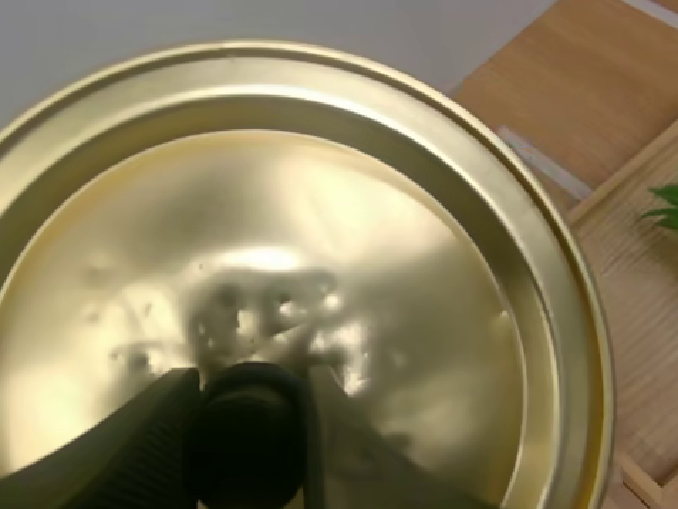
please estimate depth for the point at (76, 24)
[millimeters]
About 228 mm.
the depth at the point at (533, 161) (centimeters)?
About 43.5 cm.
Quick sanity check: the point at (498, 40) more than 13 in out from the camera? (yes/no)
Yes.
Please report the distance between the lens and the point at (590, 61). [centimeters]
About 45.7 cm.
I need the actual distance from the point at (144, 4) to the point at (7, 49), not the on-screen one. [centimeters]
About 6.1 cm.
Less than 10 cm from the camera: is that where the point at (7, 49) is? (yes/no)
No.
